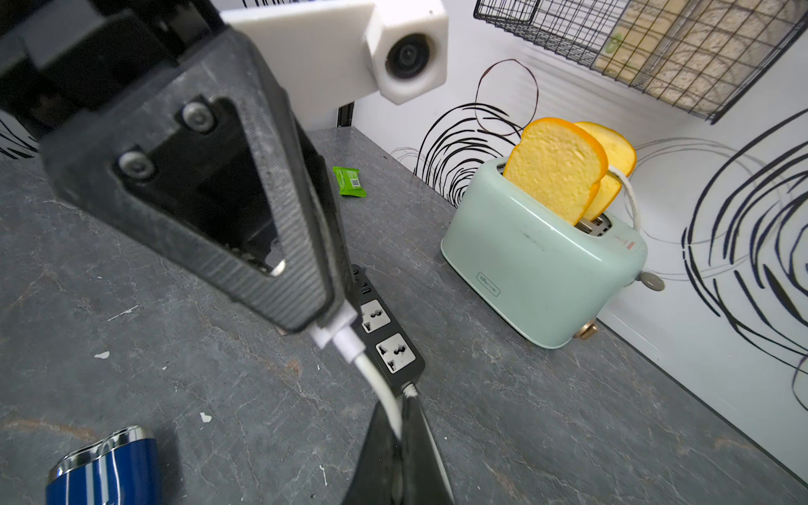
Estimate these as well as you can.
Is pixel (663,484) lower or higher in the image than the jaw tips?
Lower.
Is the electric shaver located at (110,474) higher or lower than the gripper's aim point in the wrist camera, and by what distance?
Down 125 millimeters.
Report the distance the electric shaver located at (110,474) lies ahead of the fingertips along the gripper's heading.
Approximately 44 millimeters.
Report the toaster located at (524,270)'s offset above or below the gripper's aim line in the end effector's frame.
Down 92 millimeters.
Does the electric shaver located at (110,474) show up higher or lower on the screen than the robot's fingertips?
Lower.
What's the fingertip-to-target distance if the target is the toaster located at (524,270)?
Approximately 309 millimeters.
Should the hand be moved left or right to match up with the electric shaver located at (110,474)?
Left.
